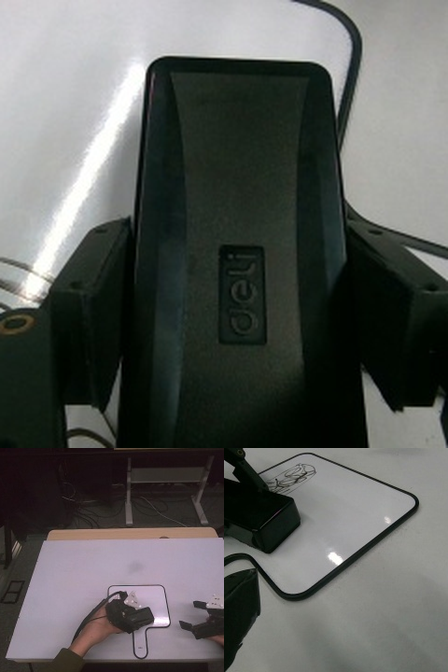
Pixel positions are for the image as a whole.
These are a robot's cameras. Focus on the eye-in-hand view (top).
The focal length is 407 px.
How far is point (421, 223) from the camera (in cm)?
12.8
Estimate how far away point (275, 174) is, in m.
0.085
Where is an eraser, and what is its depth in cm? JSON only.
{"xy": [236, 271], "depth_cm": 7.8}
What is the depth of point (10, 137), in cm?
13.0
